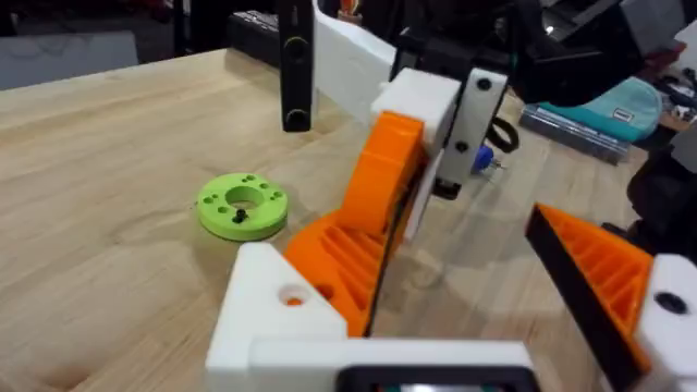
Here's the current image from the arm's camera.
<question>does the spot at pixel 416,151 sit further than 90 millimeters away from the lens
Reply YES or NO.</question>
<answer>YES</answer>
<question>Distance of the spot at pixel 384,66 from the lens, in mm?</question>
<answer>248 millimeters</answer>
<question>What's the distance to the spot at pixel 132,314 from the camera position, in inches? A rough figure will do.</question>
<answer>12 inches</answer>
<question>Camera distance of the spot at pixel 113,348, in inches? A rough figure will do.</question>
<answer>11 inches</answer>
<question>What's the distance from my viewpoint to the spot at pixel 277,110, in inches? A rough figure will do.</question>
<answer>24 inches</answer>
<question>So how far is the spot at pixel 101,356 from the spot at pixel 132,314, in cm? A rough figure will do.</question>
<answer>4 centimeters</answer>
